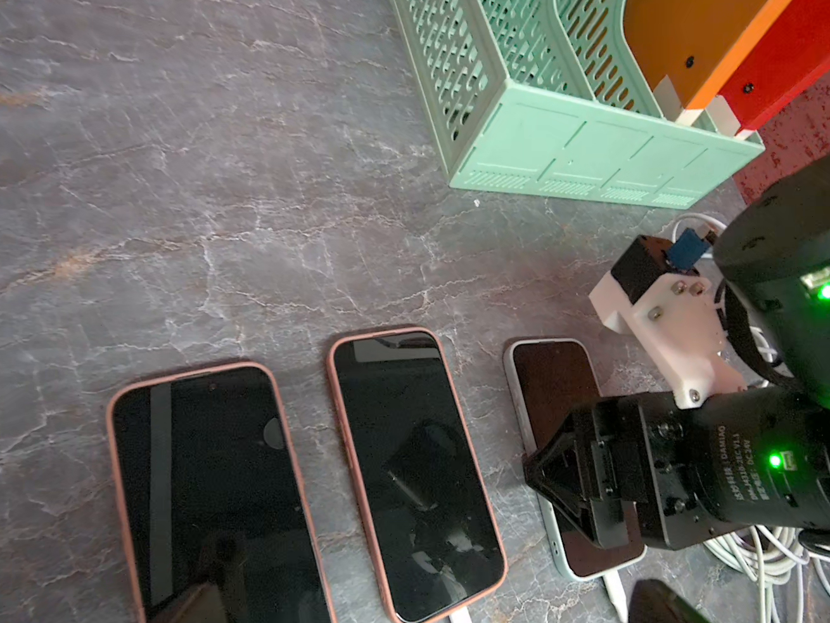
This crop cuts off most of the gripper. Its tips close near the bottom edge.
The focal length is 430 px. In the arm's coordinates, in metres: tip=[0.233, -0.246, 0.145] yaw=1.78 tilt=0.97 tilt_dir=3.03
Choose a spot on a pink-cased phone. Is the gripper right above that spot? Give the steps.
Pink-cased phone: pixel (415, 471)
Going straight down, the gripper lands at: (310, 585)
Gap right in the picture ≈ 0.053 m
Gap up in the picture ≈ 0.054 m
Picture right, in the arm's axes = (cos(yaw), sin(yaw)) = (cos(1.78), sin(1.78)) = (-0.208, 0.978)
Picture up, in the arm's axes = (-sin(yaw), cos(yaw)) = (-0.978, -0.208)
Move = gap right · picture right + gap up · picture up = 0.053 · (-0.208, 0.978) + 0.054 · (-0.978, -0.208) = (-0.064, 0.041) m
Target = tip + move = (0.233, -0.246) + (-0.064, 0.041) = (0.169, -0.205) m
Length of the move = √((-0.064)² + 0.041²) = 0.076 m
Lined up (within 0.02 m)? 0.076 ≥ 0.02, so no
